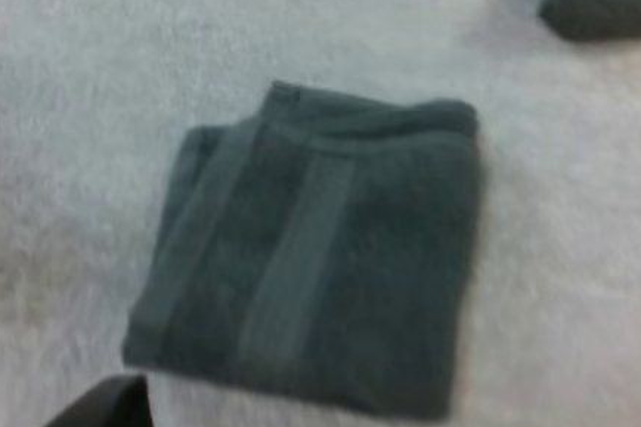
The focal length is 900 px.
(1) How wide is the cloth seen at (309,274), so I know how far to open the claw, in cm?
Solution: I'd put it at 15.4 centimetres.
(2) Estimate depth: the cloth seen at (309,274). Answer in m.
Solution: Close to 0.429 metres.
